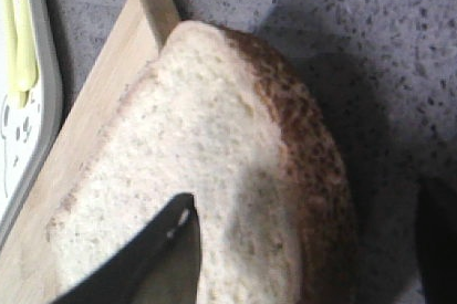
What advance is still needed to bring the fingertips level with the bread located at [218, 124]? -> ~1.2 inches.
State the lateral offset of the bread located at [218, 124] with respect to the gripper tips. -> Left 1.0 inches.
